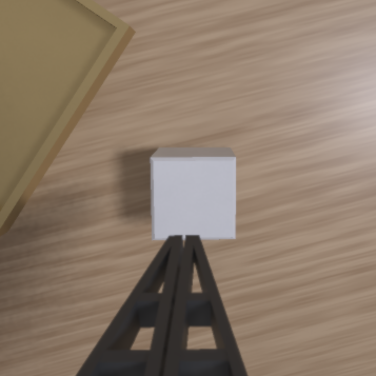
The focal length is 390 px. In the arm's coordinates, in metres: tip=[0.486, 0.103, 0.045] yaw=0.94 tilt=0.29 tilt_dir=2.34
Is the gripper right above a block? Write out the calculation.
Block: at (193, 193)
Where the gripper would land: (190, 202)
Offset right in the picture: about 0.002 m
Offset up in the picture: about 0.003 m
Picture right, in the arm's axes = (cos(yaw), sin(yaw)) = (cos(0.94), sin(0.94)) = (0.590, 0.808)
Picture up, in the arm's axes = (-sin(yaw), cos(yaw)) = (-0.808, 0.590)
Move = offset right * picture right + offset up * picture up = 0.002 * (0.590, 0.808) + 0.003 * (-0.808, 0.590) = (-0.001, 0.003) m
Goal = tip + move = (0.486, 0.103) + (-0.001, 0.003) = (0.485, 0.106) m
Length of the move = sqrt((-0.001)^2 + 0.003^2) = 0.003 m
Lined up (within 0.02 m)? 0.003 < 0.02, so yes
